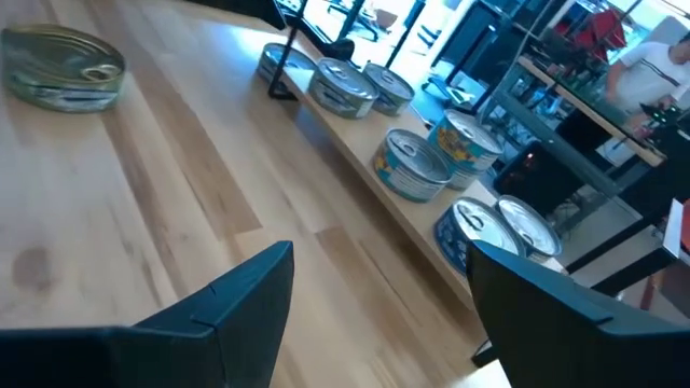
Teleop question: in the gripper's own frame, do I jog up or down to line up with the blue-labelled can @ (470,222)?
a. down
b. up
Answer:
a.
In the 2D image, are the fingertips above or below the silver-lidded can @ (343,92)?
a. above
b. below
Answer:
b.
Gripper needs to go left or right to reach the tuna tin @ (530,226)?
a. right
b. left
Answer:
a.
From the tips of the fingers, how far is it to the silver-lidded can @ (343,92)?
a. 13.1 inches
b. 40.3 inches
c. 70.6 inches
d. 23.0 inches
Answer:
a.
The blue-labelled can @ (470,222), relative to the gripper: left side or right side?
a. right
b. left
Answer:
a.
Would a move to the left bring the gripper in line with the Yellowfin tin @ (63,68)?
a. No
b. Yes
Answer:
b.
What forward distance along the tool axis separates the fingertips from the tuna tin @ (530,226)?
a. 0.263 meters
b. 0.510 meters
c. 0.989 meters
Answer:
a.
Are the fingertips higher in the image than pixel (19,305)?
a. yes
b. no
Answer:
a.
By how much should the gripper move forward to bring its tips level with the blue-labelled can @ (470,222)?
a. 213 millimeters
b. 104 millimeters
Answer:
a.
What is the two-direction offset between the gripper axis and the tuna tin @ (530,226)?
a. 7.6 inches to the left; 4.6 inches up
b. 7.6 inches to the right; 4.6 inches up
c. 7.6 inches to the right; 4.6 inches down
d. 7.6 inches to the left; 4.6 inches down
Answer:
c.
